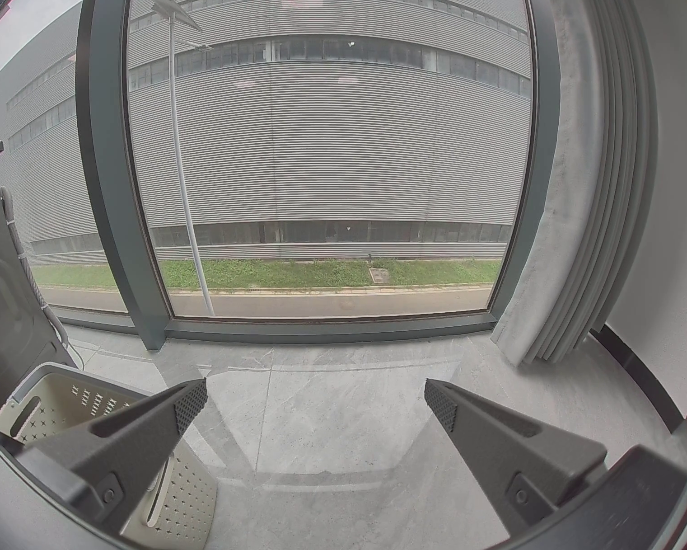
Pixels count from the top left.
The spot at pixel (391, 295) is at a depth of 94cm.
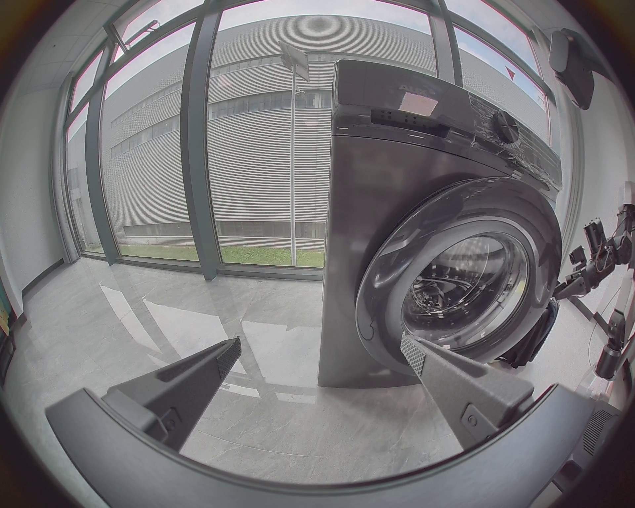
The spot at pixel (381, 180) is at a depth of 23cm.
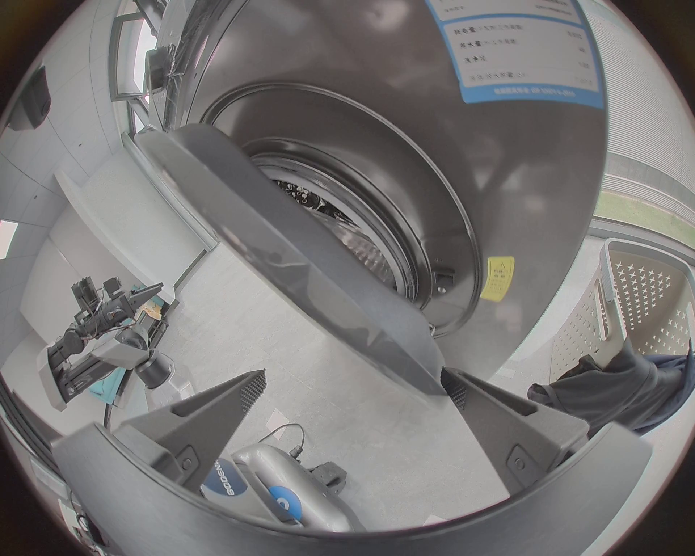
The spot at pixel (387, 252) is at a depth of 18cm.
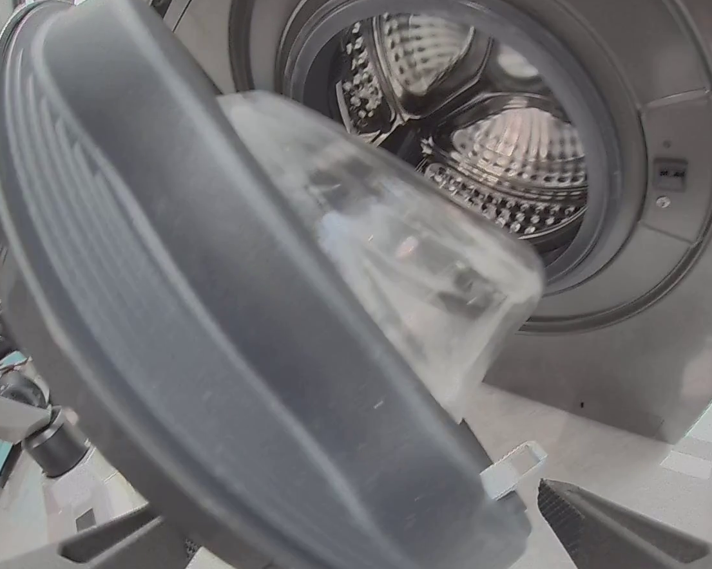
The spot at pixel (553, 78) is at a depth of 16cm.
